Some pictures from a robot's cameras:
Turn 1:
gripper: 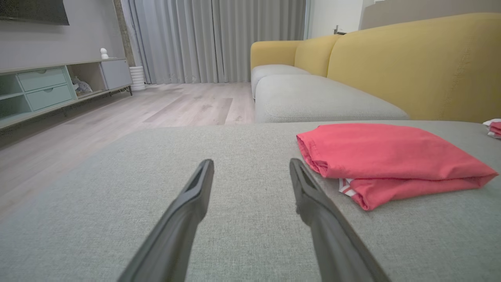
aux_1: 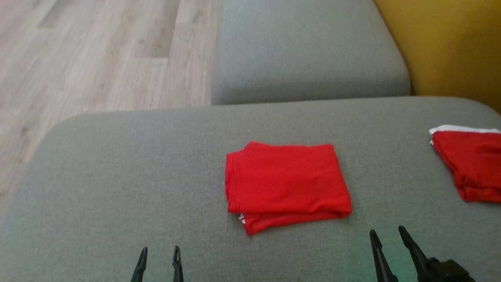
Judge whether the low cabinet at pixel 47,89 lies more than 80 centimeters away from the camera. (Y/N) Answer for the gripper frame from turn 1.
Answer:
Y
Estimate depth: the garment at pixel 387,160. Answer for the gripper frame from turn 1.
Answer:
approx. 24.3 centimeters
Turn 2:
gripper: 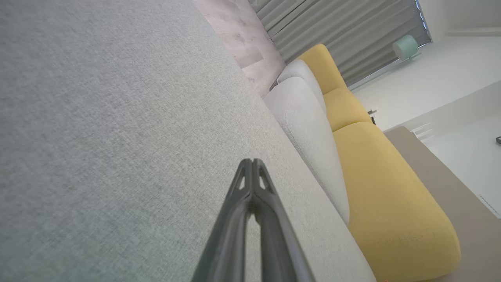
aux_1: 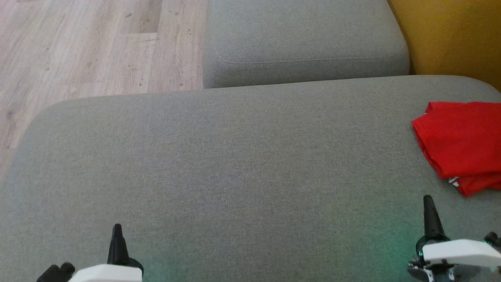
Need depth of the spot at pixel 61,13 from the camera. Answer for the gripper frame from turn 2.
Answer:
approx. 14.2 centimeters
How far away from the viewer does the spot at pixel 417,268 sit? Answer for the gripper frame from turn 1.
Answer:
approx. 16.0 centimeters
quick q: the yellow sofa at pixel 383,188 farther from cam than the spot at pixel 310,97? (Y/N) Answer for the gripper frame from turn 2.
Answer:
N
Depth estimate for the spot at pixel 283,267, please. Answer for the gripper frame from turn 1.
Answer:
approx. 16.6 centimeters
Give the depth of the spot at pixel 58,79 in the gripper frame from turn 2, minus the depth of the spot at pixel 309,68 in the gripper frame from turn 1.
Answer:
-187.8 centimeters
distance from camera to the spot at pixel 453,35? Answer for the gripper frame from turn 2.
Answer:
approx. 244.9 centimeters
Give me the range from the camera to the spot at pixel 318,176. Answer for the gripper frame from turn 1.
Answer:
approx. 26.1 centimeters
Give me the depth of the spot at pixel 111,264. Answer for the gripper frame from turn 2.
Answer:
approx. 10.7 centimeters
